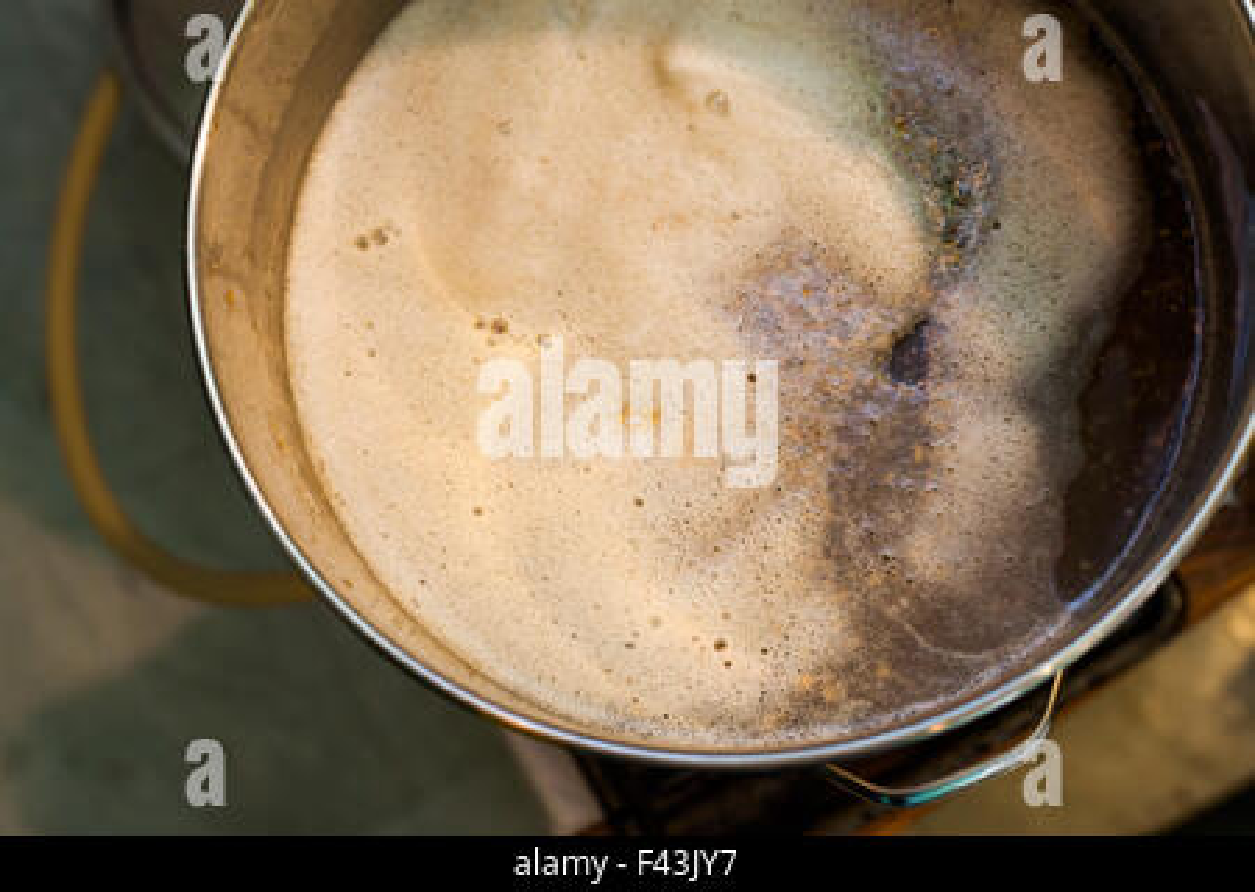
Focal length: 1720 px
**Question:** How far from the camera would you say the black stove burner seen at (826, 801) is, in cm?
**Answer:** 66.1cm.

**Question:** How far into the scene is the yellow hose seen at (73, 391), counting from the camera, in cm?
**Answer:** 74.7cm.

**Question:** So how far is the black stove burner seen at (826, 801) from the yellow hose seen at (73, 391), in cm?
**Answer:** 36.6cm.

